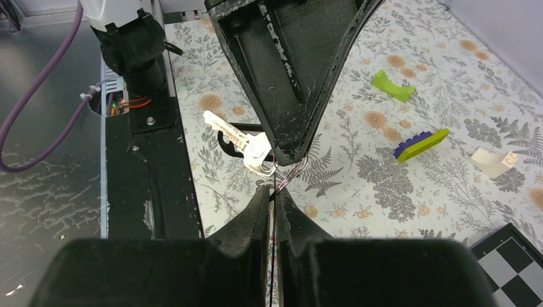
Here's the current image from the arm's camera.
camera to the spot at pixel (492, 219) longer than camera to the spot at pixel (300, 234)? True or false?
true
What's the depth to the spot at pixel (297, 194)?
~42.1 cm
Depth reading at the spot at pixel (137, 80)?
~45.6 cm
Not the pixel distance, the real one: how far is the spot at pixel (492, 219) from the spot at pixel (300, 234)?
~47.1 cm
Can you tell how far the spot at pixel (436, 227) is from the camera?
~40.5 cm
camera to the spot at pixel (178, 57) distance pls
~56.7 cm
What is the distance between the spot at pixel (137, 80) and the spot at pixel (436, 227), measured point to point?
~52.3 cm
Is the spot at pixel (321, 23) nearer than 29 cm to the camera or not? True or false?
true
